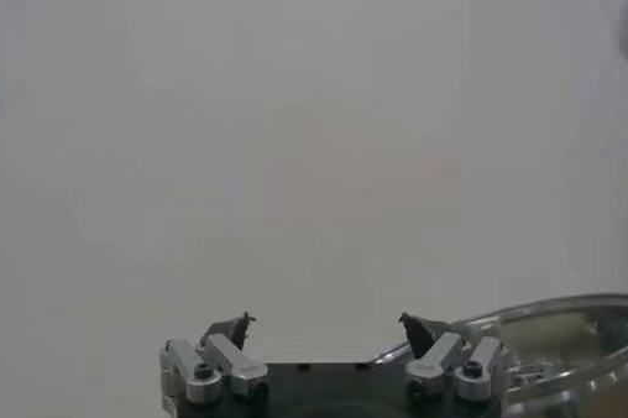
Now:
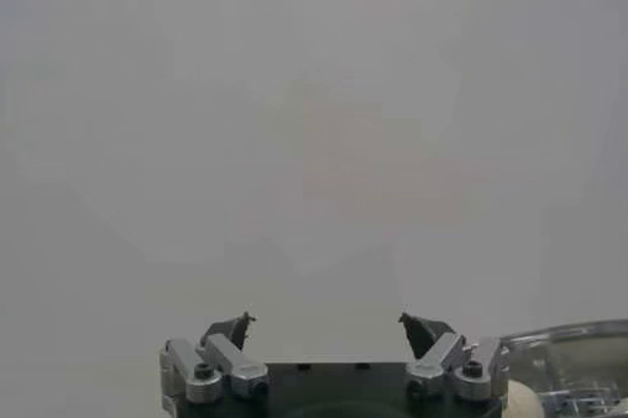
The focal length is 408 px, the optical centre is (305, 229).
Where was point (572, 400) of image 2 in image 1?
[523, 375]
